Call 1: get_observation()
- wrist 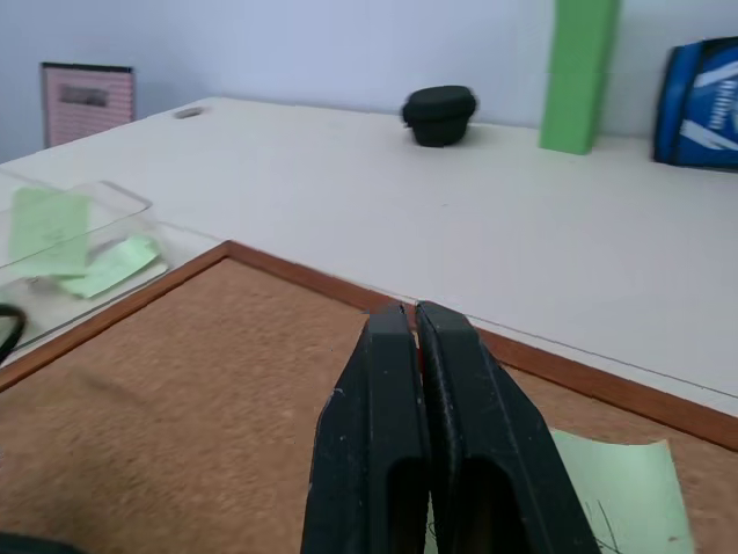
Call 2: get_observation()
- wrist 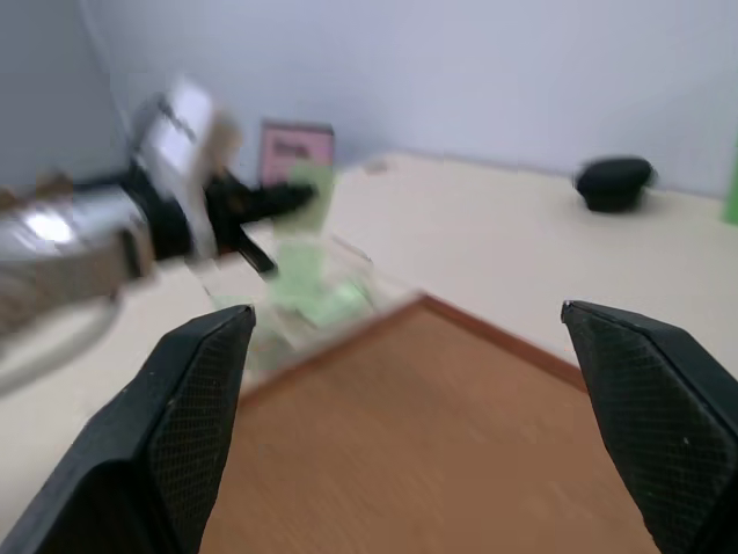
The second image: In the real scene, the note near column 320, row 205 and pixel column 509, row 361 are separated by 195 mm, point to point.
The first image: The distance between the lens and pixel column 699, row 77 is 433 mm.
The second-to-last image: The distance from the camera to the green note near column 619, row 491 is 170 mm.
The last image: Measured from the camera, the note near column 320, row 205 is 371 mm away.
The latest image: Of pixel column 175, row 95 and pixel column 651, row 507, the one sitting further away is pixel column 175, row 95.
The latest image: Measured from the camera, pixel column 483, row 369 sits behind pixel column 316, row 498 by 83 mm.
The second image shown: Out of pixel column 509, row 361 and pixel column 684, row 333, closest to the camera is pixel column 684, row 333.
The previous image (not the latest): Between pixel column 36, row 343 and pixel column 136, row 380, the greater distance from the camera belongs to pixel column 36, row 343.
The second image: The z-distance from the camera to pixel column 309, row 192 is 351 mm.
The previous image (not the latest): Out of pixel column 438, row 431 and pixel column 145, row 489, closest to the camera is pixel column 438, row 431.
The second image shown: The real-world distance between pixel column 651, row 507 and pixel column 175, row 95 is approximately 286 mm.
